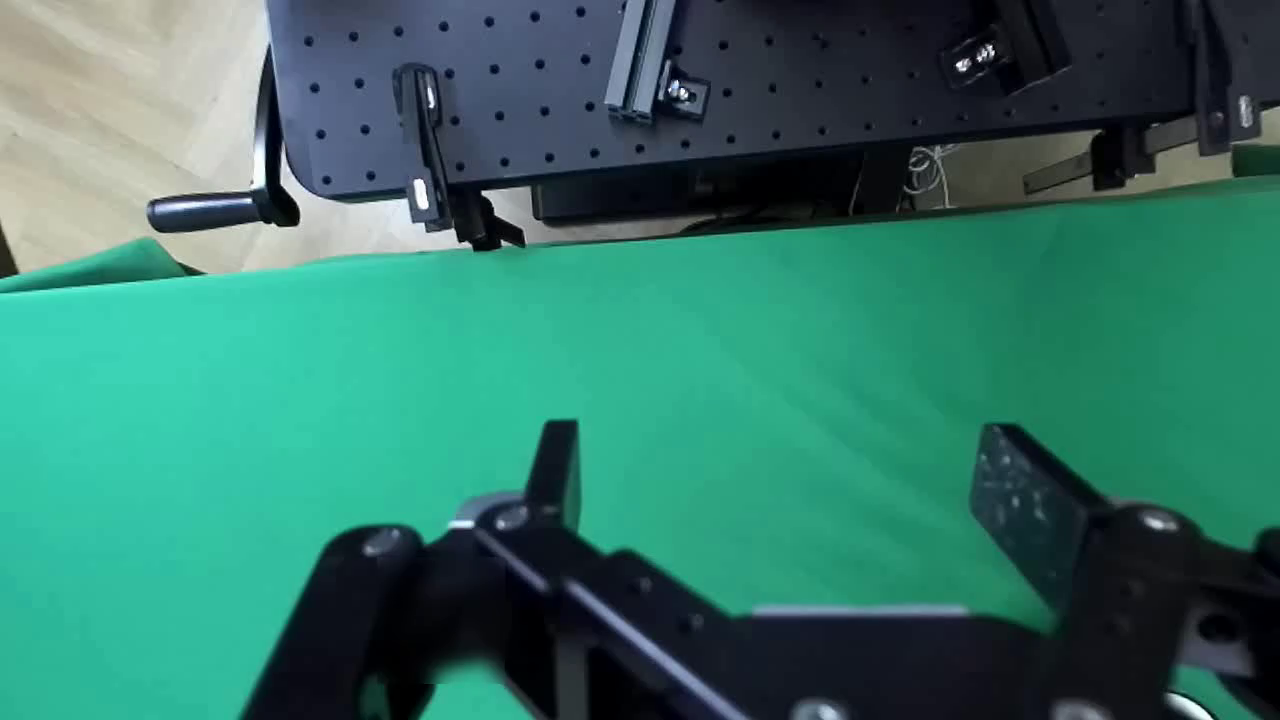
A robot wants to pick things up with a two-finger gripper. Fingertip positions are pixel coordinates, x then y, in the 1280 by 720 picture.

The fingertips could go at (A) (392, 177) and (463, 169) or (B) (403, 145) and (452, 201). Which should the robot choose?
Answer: A

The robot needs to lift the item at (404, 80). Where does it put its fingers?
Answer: [[391, 152], [456, 144]]

